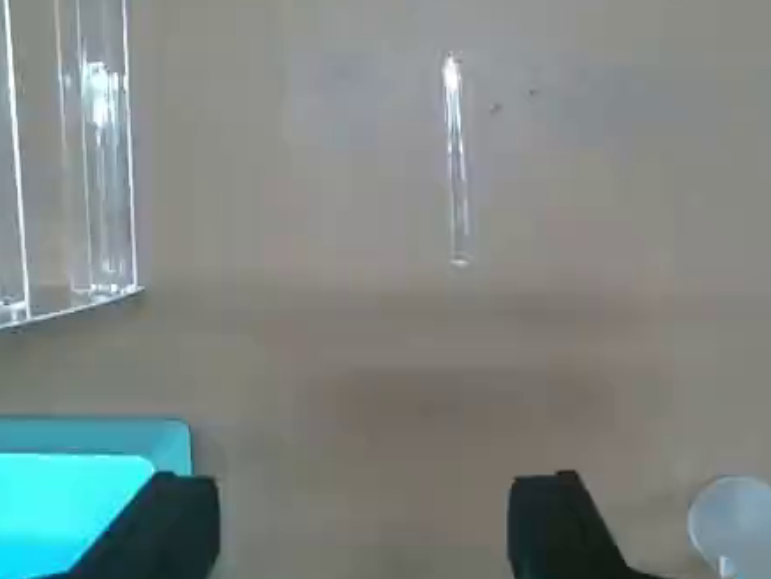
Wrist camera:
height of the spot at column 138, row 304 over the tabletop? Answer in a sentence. Measured up from the tabletop, the spot at column 138, row 304 is at 0.0 centimeters.
